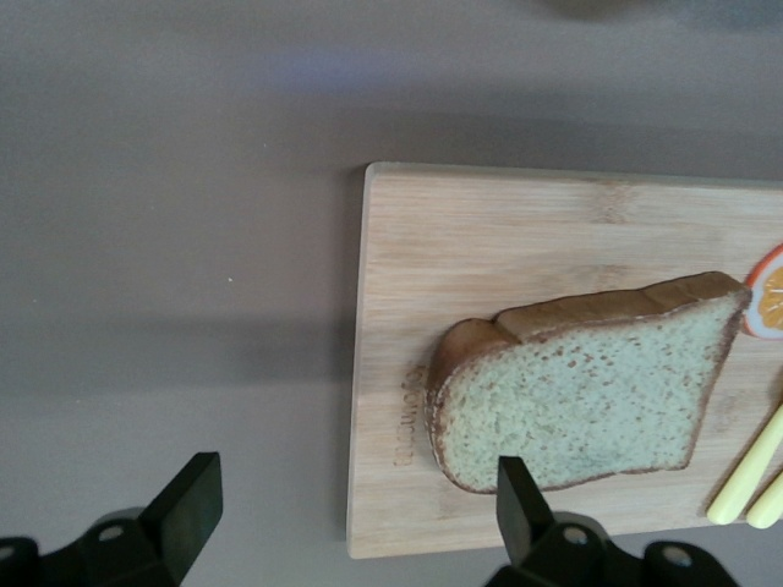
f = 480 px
Is the slice at pixel (591, 385)'s pixel x-coordinate less than half the image width?
=> no
Measuring sideways from the slice at pixel (591, 385), which edge of the frame, right or left, could a ruler reach in the shortest distance?
=> right
